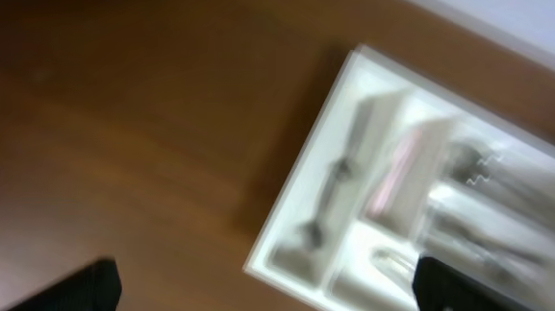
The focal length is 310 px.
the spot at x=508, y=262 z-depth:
44.8 cm
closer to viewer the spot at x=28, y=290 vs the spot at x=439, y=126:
the spot at x=28, y=290
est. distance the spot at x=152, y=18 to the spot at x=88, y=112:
16.8 cm
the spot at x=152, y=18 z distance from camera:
46.2 cm
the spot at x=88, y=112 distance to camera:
41.8 cm
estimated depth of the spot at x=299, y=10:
50.0 cm
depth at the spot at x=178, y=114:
43.5 cm
